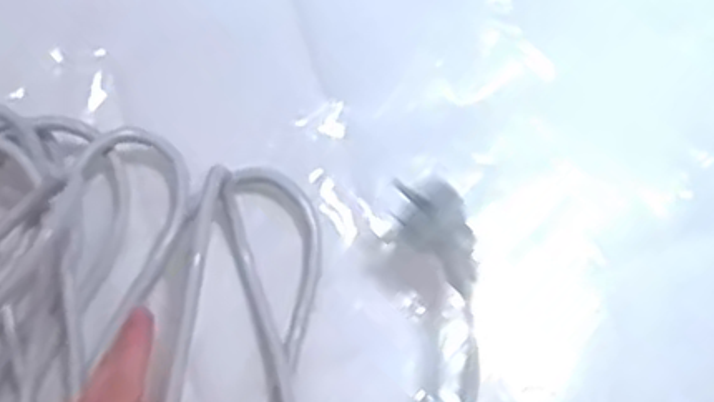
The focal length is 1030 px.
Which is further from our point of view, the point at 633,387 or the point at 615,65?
the point at 615,65

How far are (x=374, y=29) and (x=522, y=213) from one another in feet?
0.419

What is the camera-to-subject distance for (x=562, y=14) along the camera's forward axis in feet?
1.873

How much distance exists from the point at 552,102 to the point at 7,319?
11.81 inches

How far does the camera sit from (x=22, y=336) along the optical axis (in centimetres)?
48.2

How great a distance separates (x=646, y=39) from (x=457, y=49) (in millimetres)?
100

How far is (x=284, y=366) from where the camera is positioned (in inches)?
19.25

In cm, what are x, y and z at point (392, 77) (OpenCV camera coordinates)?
(1.8, -6.5, 55.3)

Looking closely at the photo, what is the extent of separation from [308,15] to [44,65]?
0.146m

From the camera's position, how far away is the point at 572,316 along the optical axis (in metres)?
0.525

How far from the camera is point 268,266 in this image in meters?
0.502

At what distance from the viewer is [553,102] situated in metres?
0.555

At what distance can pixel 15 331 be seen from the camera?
0.481 m

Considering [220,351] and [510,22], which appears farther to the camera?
[510,22]

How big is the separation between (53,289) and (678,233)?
31.3 centimetres

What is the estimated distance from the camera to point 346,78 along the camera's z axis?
0.552 m

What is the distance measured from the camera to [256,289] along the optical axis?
0.498m

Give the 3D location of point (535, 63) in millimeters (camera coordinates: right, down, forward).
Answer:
(93, -72, 561)

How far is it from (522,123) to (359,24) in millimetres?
103

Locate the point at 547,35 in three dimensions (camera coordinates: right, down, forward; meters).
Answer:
(0.100, -0.087, 0.566)
